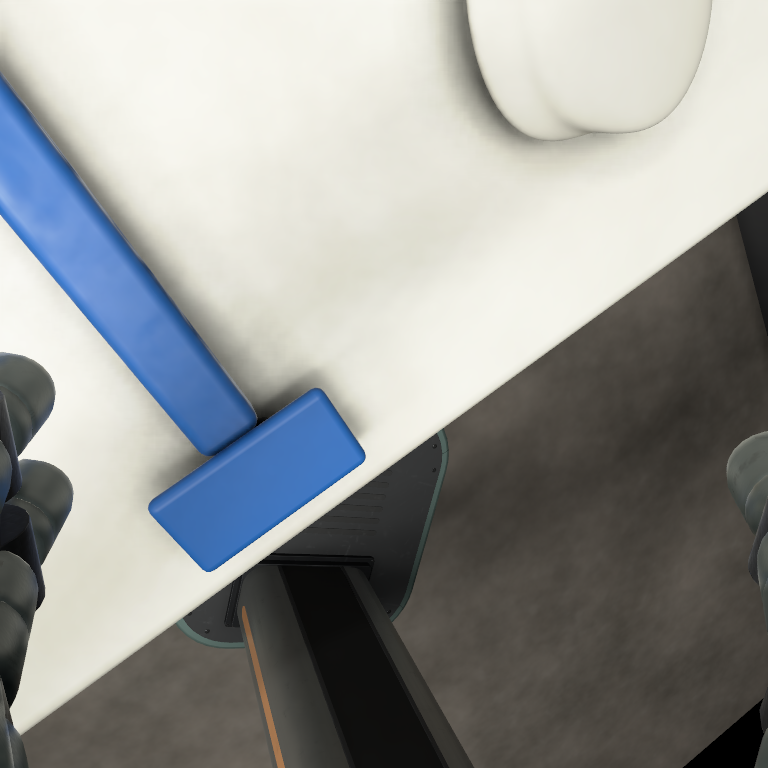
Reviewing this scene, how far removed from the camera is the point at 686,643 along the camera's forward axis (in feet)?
6.154

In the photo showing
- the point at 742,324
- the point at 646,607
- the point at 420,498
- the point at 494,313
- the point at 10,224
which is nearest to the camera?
the point at 10,224

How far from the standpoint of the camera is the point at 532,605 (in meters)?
1.604

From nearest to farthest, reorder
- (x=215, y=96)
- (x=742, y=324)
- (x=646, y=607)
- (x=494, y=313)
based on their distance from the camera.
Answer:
1. (x=215, y=96)
2. (x=494, y=313)
3. (x=742, y=324)
4. (x=646, y=607)

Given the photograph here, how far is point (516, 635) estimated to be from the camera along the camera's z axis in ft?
5.303

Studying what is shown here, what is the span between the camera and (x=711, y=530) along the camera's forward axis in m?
1.760

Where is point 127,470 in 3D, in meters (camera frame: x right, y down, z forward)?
(-0.155, 0.052, 0.384)

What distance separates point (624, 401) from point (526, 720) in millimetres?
921

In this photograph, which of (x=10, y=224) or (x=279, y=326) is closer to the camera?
(x=10, y=224)

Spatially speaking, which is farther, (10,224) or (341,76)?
(341,76)

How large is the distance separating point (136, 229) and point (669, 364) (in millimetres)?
1433

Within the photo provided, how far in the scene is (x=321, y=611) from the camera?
0.909 m

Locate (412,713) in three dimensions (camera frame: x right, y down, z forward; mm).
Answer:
(34, 393, 756)

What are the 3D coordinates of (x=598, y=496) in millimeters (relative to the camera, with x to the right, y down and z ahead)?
(530, 278, 1570)

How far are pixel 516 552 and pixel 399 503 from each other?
1.926 feet

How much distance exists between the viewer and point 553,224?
435mm

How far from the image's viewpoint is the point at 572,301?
1.508ft

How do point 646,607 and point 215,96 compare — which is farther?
point 646,607

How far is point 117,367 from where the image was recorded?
1.193ft

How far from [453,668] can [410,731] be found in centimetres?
91.1

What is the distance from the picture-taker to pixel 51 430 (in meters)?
0.361

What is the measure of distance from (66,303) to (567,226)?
12.62 inches

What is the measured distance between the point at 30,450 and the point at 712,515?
1.797 metres
